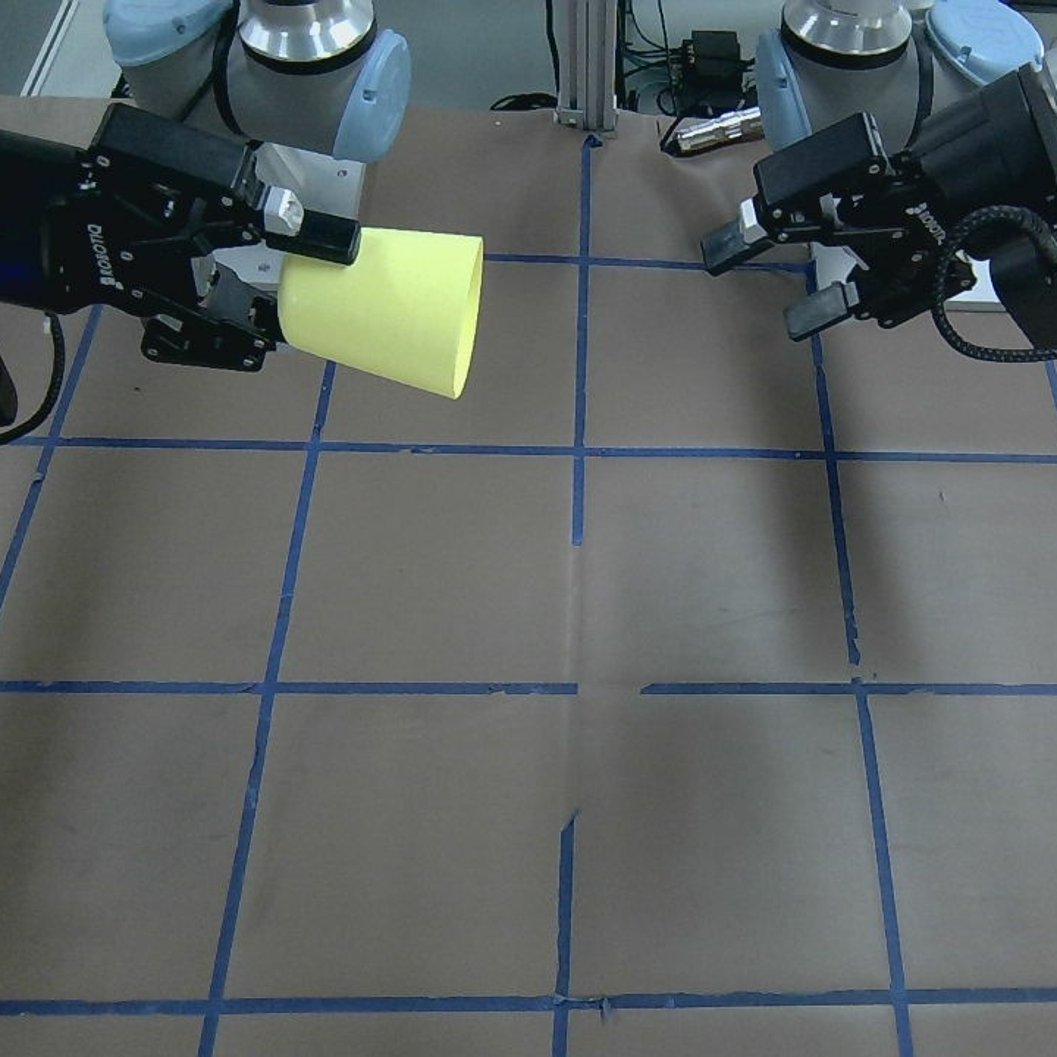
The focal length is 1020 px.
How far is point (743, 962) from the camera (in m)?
0.753
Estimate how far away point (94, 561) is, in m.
0.894
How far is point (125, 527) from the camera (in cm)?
90.6
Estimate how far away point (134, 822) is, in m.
0.781
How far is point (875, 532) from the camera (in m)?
0.941
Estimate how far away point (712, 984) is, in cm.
74.4
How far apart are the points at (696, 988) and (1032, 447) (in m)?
0.589
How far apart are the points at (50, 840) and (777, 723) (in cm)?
56.5
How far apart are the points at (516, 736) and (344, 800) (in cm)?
14.1
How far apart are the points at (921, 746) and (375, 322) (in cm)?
57.5
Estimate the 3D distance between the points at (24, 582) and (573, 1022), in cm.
58.9
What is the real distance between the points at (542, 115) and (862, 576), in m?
0.669
